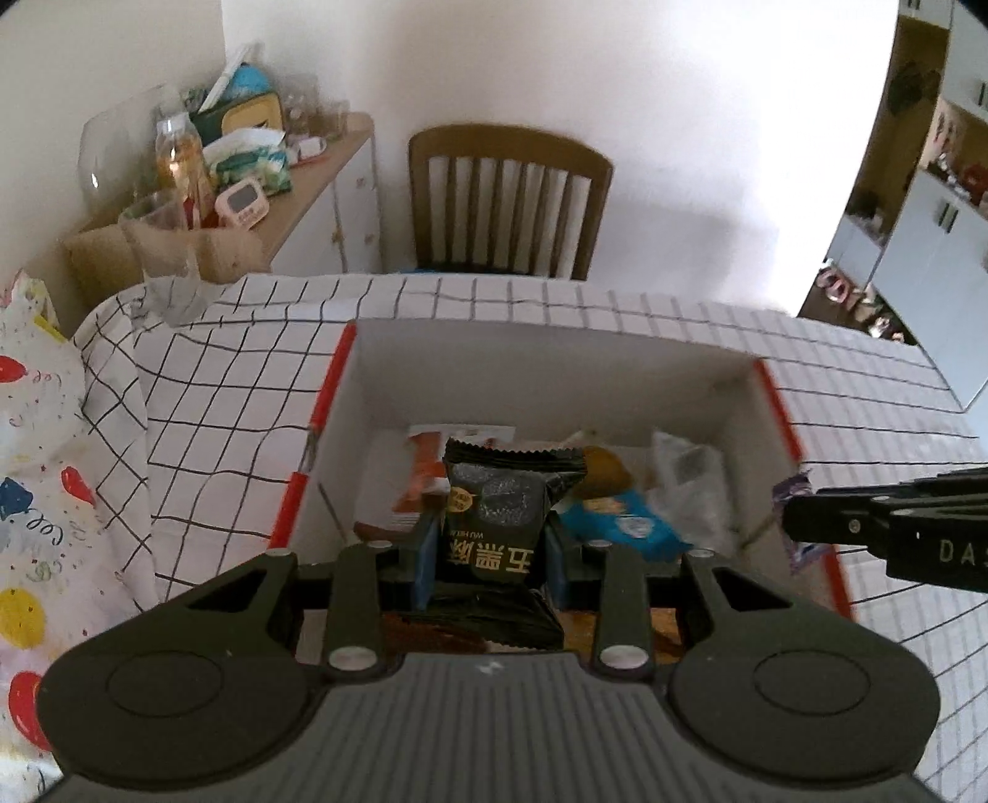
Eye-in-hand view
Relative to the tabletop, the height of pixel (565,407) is 4.0 centimetres.
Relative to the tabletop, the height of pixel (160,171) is 14.1 centimetres.
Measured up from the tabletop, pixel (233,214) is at 5.6 centimetres.
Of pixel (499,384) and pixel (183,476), pixel (499,384) is higher.
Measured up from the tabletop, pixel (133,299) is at 4.5 centimetres.
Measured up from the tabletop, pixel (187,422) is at 0.0 centimetres.
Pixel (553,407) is 3.9 centimetres above the tabletop.
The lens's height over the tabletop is 27.7 centimetres.
